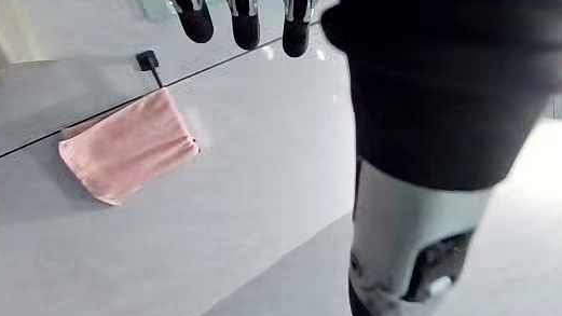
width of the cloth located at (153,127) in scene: 18 cm
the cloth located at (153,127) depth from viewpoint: 77 cm
